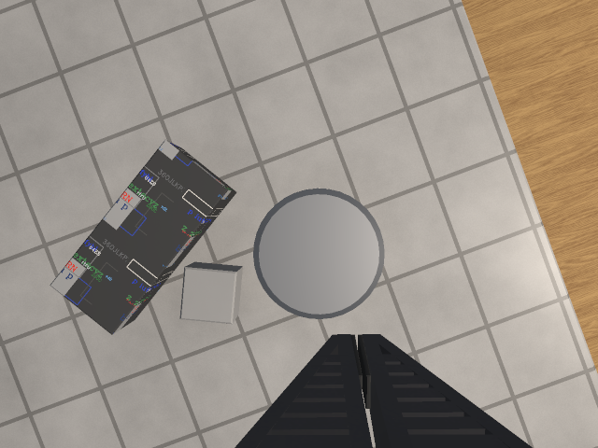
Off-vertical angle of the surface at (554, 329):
90°
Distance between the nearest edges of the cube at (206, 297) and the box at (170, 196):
0.007 m
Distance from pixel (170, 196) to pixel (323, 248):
0.101 m
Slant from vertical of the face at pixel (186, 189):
90°
